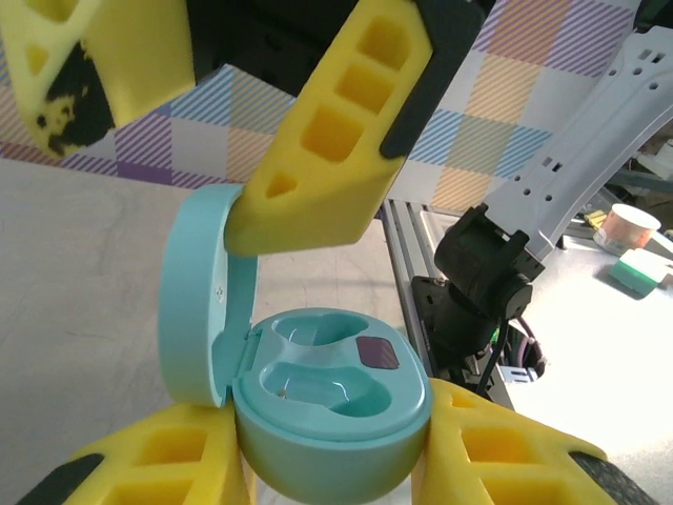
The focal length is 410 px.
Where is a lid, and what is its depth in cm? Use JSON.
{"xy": [208, 284], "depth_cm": 5.8}
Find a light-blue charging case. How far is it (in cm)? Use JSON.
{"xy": [326, 384], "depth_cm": 8.0}
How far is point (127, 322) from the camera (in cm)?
39.3
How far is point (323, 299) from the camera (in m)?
0.474
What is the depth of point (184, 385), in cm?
6.2
